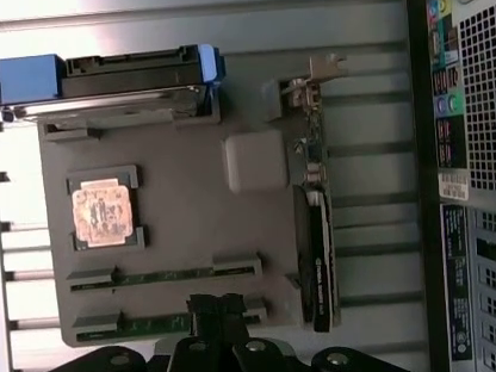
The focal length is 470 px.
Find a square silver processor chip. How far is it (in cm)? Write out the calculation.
Location: (101, 208)
Endpoints: (98, 180), (106, 246)
Span in the image = √((106 − 98)² + (246 − 180)²) = 66 px
Actual span ≈ 5.0 cm
Distance from the camera = focal length × actual span / span in the image = 470 × 5.0 / 66 = 35.6 cm
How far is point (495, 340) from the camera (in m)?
0.33
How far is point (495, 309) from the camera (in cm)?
32.5
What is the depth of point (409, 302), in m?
0.37
